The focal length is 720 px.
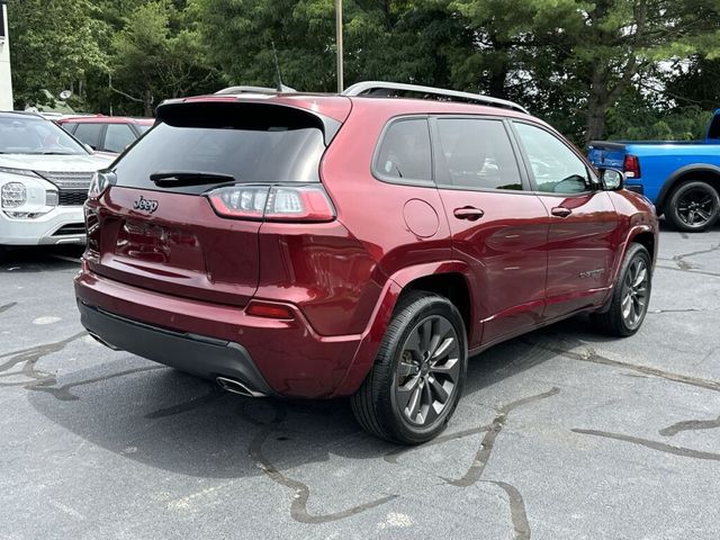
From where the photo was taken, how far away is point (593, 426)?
3.84 meters

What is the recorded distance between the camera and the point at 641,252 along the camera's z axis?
18.4ft

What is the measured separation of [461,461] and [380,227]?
3.86ft

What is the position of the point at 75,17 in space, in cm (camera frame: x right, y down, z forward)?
(-1163, -1034, 2961)

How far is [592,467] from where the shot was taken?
3.37m

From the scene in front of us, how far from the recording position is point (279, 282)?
3006 millimetres

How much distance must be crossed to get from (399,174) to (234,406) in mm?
1619

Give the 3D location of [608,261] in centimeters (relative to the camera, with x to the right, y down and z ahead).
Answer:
(175, -6, 509)

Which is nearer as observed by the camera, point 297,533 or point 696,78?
point 297,533

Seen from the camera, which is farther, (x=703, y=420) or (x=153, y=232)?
(x=703, y=420)

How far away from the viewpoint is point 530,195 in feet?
14.0

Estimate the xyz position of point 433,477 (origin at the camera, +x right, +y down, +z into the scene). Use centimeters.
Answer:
(33, 93, 326)

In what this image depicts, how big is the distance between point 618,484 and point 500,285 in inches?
47.7

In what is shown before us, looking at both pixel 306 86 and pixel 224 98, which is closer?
pixel 224 98

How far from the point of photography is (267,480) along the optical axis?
321 centimetres

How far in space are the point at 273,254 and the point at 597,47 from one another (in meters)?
15.1

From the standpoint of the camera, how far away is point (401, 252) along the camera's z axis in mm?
3299

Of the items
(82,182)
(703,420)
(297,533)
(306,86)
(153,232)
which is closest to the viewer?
(297,533)

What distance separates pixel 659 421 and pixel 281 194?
8.00ft

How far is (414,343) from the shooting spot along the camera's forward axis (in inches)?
137

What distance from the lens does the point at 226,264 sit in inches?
122

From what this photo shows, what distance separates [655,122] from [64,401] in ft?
55.0

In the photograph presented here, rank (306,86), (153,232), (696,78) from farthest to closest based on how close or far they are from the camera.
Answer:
(306,86)
(696,78)
(153,232)
